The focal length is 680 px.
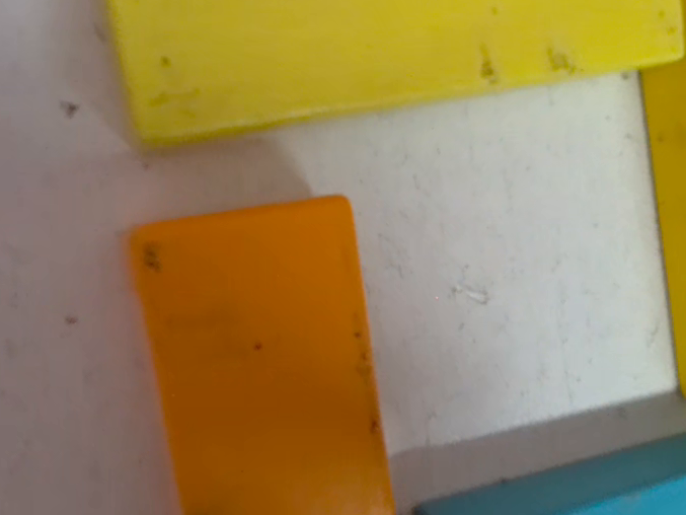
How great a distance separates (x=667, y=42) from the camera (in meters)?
0.105

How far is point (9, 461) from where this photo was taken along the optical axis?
0.091 m

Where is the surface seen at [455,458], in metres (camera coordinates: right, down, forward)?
(0.019, 0.032, 0.112)

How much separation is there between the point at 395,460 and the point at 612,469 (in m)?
0.041

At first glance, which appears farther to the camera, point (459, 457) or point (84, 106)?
point (459, 457)

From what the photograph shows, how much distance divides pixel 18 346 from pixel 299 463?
0.124ft

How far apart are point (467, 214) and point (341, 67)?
34 millimetres

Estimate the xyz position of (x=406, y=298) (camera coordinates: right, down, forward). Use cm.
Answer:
(1.1, 0.6, 10.7)

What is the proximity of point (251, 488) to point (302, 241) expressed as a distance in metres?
0.030

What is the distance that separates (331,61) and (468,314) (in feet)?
0.150

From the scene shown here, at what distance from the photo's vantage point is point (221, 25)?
0.269 ft

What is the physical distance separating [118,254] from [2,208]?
0.014m

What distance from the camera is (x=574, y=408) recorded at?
0.120m

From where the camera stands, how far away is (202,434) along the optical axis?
0.284 ft

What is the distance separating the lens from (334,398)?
0.091 m

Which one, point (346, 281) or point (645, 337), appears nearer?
point (346, 281)

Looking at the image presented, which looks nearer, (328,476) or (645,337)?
(328,476)

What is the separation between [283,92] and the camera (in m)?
0.085

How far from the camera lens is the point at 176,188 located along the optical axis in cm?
9.5

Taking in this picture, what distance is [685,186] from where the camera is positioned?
0.384 ft

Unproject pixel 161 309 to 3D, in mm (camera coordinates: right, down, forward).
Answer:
(-21, 6, 83)
